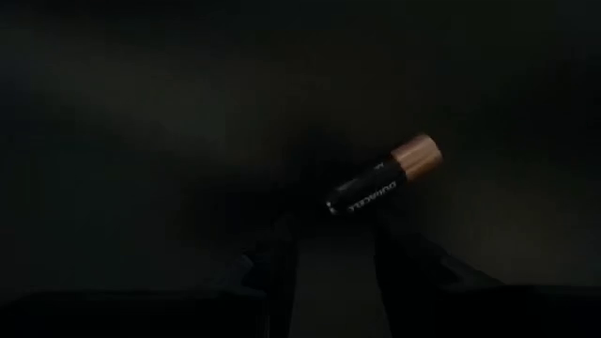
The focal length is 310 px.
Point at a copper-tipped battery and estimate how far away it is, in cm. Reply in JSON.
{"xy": [411, 160], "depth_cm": 13.5}
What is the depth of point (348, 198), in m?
0.140
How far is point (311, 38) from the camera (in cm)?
13.5
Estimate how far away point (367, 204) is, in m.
0.142
